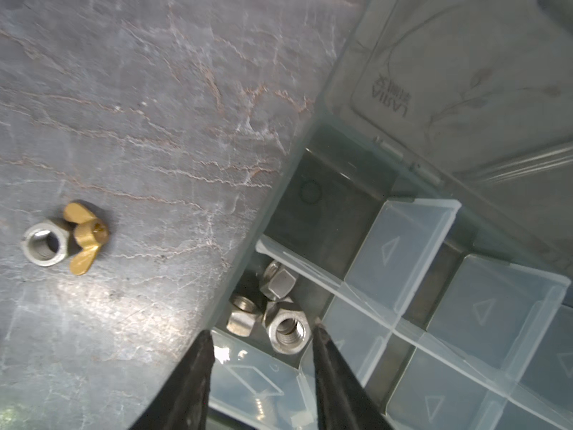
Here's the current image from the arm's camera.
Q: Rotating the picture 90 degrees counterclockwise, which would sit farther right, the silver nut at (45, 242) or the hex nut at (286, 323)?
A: The hex nut
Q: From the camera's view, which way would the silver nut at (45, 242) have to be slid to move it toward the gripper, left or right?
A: Right
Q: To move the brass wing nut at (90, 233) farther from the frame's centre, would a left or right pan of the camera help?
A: Right
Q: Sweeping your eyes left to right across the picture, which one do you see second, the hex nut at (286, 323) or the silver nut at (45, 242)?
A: The hex nut
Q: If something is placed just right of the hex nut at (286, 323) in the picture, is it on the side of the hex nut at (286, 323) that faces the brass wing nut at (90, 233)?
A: No
